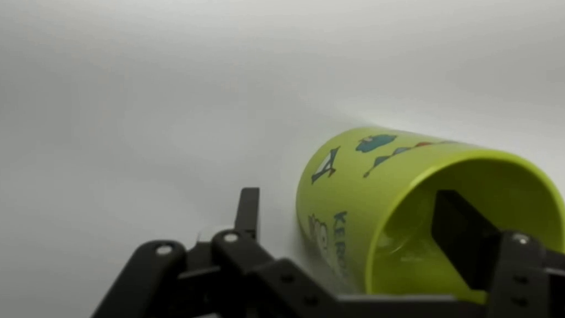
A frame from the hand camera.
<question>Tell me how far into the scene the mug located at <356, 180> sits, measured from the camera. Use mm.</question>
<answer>167 millimetres</answer>
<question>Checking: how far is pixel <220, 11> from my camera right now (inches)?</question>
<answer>8.0 inches</answer>
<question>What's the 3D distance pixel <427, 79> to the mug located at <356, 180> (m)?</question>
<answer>0.104 metres</answer>
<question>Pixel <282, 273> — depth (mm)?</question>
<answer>96 millimetres</answer>
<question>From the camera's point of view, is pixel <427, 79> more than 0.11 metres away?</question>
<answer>yes</answer>
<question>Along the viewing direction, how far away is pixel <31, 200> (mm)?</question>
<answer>197 millimetres</answer>
